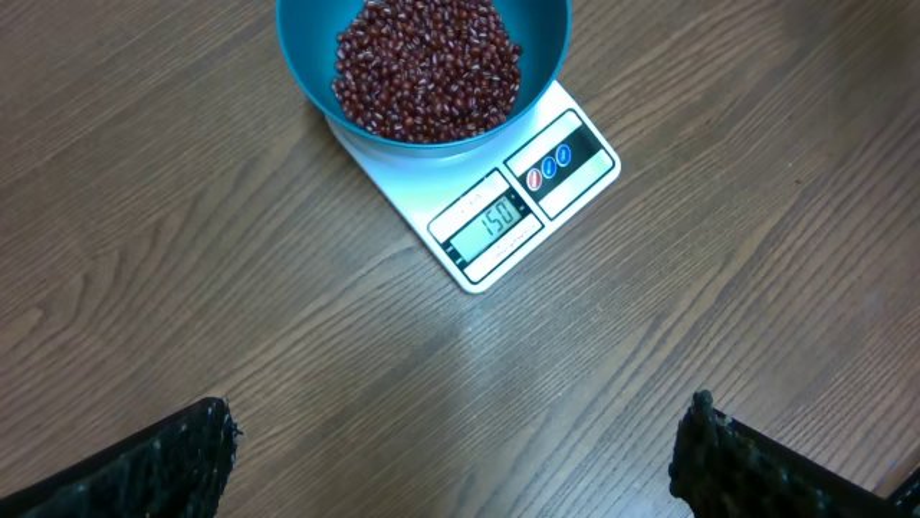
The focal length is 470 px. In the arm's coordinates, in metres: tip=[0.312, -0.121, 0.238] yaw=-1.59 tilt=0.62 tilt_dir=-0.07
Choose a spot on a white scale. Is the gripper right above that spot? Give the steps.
White scale: pixel (486, 199)
Spot straight below the gripper: (447, 361)
Offset right in the picture ≈ 0.026 m
Offset up in the picture ≈ 0.115 m
Picture right, in the arm's axes = (cos(yaw), sin(yaw)) = (cos(-1.59), sin(-1.59)) = (-0.019, -1.000)
Picture up, in the arm's axes = (-sin(yaw), cos(yaw)) = (1.000, -0.019)
Move = offset right * picture right + offset up * picture up = 0.026 * (-0.019, -1.000) + 0.115 * (1.000, -0.019) = (0.115, -0.028) m
Target = tip + move = (0.312, -0.121) + (0.115, -0.028) = (0.427, -0.149) m
Distance to move = sqrt(0.115^2 + (-0.028)^2) = 0.118 m
Lined up (within 0.02 m)? 0.118 >= 0.02, so no
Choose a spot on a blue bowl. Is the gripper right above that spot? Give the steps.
Blue bowl: pixel (314, 20)
Spot straight below the gripper: (447, 361)
Offset right in the picture ≈ -0.089 m
Offset up in the picture ≈ 0.212 m
Picture right, in the arm's axes = (cos(yaw), sin(yaw)) = (cos(-1.59), sin(-1.59)) = (-0.019, -1.000)
Picture up, in the arm's axes = (-sin(yaw), cos(yaw)) = (1.000, -0.019)
Move = offset right * picture right + offset up * picture up = -0.089 * (-0.019, -1.000) + 0.212 * (1.000, -0.019) = (0.214, 0.085) m
Target = tip + move = (0.312, -0.121) + (0.214, 0.085) = (0.526, -0.036) m
Distance to move = sqrt(0.214^2 + 0.085^2) = 0.230 m
Lined up (within 0.02 m)? 0.230 >= 0.02, so no
